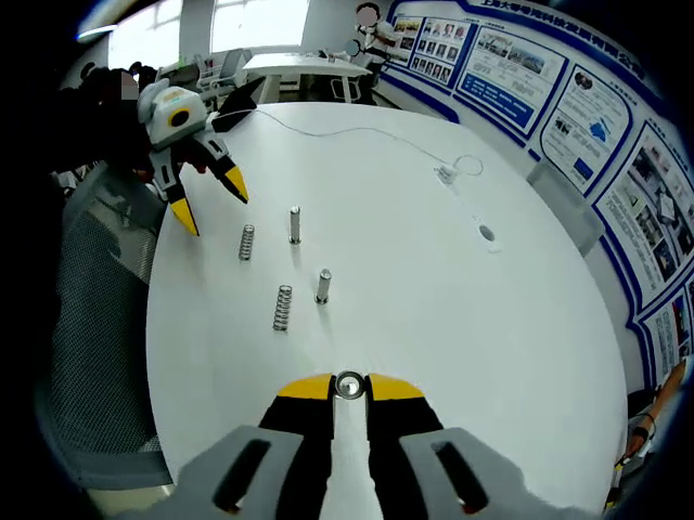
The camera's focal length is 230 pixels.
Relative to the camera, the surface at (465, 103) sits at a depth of 74.2in.
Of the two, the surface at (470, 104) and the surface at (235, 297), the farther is the surface at (470, 104).
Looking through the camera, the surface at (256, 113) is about 21.9in away.
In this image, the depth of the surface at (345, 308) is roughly 10.5in.
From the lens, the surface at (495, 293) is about 12.9in away.
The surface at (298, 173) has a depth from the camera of 15.5in.
